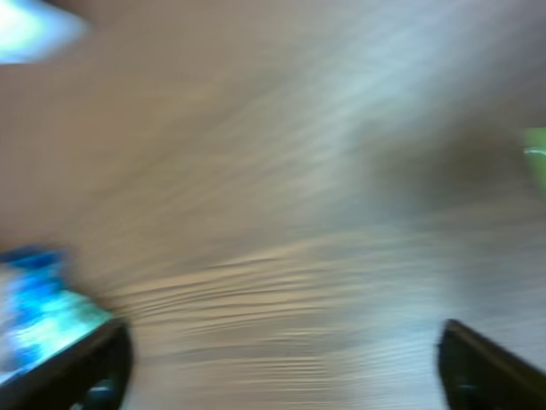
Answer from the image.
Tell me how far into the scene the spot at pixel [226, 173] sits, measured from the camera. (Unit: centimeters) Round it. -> 28 centimeters
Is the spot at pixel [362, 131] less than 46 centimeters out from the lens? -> yes
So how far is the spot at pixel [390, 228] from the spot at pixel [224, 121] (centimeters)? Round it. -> 14 centimeters
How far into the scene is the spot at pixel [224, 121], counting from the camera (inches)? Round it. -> 11 inches
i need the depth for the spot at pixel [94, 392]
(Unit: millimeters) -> 82 millimeters
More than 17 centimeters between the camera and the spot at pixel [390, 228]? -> yes
